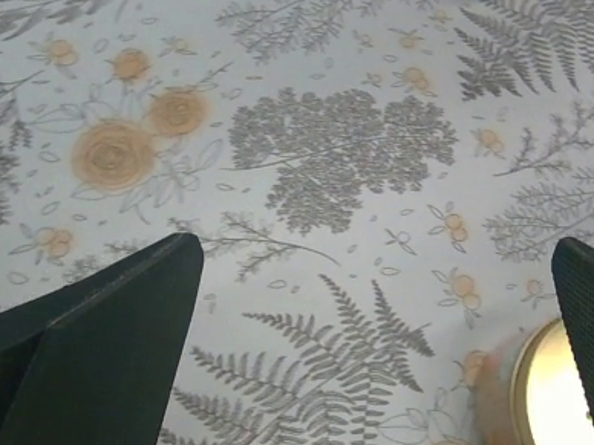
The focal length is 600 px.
The lateral shift required before the jaws line up with the jar at (568,424) is 3.1 in to the right.
Looking through the camera, the jar at (568,424) is about 9.6 in away.
